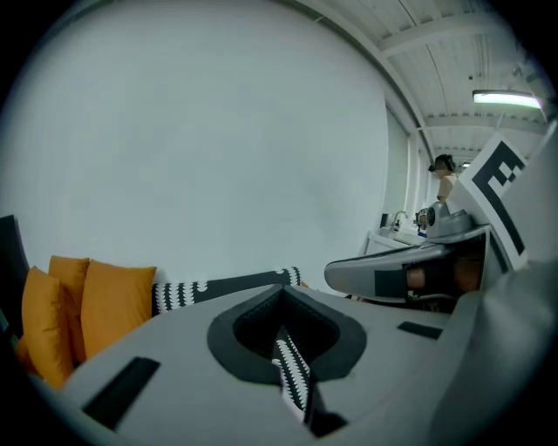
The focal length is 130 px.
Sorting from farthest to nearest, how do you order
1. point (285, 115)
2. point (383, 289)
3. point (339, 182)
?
1. point (339, 182)
2. point (285, 115)
3. point (383, 289)

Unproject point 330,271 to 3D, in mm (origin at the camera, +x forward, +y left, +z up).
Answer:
(115, -46, -47)

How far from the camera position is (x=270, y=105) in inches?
19.41

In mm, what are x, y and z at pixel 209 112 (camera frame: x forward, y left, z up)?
(398, 285, 439)

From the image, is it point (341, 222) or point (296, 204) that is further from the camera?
point (341, 222)

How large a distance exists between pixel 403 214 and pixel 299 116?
59.22 inches

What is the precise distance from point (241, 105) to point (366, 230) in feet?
4.061

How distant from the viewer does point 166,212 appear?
1.361 ft

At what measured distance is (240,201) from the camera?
0.538 meters

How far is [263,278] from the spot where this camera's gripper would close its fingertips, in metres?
0.572

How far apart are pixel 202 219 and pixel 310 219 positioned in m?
0.538

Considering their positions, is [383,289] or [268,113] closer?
[383,289]

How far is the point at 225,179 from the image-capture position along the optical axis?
19.37 inches

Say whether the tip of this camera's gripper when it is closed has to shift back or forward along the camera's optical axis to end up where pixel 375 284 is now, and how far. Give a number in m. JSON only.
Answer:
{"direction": "back", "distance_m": 0.036}

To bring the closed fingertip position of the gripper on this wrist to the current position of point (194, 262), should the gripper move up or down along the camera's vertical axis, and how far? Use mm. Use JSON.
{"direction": "down", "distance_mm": 123}

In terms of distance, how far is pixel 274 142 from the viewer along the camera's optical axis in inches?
21.42

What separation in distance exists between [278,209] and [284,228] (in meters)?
0.105

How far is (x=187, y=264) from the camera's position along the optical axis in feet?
1.589

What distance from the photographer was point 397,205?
1723mm

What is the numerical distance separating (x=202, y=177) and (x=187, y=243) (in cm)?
27.5

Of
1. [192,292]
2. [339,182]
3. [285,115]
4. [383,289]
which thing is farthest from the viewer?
[339,182]

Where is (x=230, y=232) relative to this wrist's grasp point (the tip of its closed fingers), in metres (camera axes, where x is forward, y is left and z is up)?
(0.435, 0.225, 0.009)

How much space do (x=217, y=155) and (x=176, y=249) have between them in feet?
1.373

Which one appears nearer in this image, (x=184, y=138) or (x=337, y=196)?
(x=184, y=138)

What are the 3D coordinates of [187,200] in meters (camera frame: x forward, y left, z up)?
(0.444, 0.359, 0.082)

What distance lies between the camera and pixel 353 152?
77.8 cm

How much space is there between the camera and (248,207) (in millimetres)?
559
